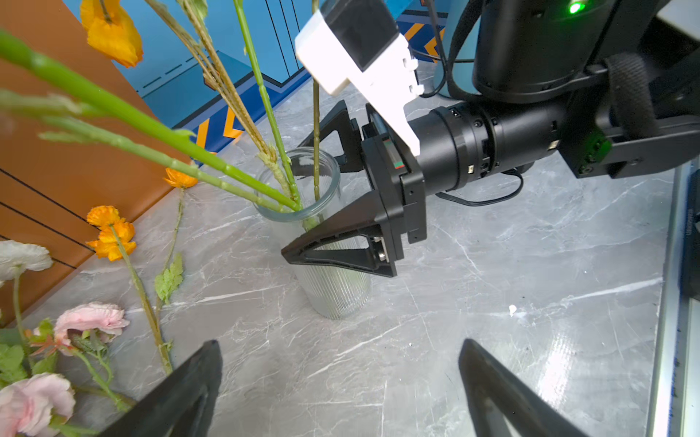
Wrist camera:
Q: How far left or right should I steer the arm to line up with the vase @ <343, 290>?
A: Right by 0.6 centimetres.
Q: How far do the arm's fingertips sit from the pink bloom @ <91, 316>?
1: 40.0 centimetres
2: 69.1 centimetres
A: 1
